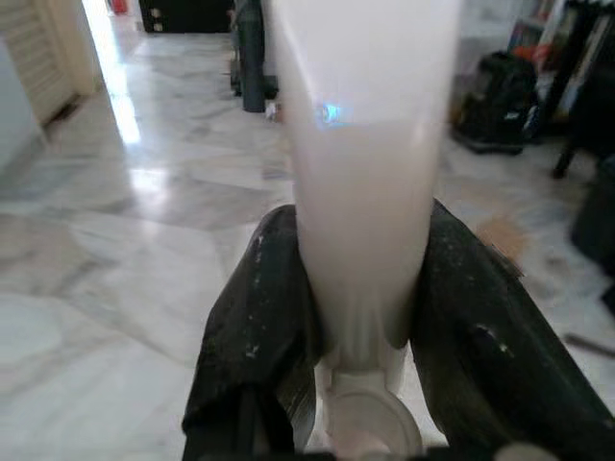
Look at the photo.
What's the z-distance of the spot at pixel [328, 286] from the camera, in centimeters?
Approximately 6.4cm.
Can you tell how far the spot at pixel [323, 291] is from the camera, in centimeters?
Approximately 6.5cm.
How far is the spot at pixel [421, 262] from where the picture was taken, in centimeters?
Approximately 6.5cm.
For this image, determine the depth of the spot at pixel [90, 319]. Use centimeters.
Approximately 99.0cm.
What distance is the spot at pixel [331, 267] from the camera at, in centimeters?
Approximately 6.2cm.
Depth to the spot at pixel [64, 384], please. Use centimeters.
Approximately 86.6cm.
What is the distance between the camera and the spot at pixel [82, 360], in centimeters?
Approximately 90.5cm.
